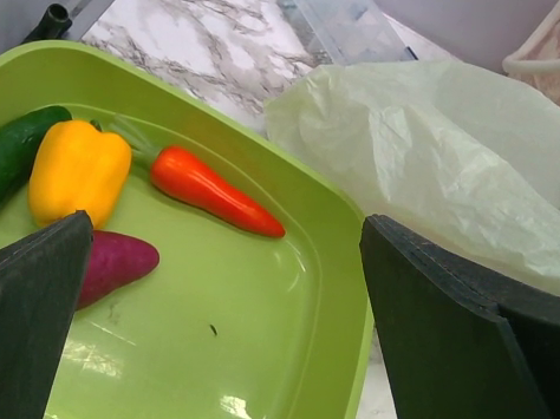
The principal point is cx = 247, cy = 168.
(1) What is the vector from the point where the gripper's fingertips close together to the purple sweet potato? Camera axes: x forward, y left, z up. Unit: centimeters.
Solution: (20.3, 8.9, -5.1)
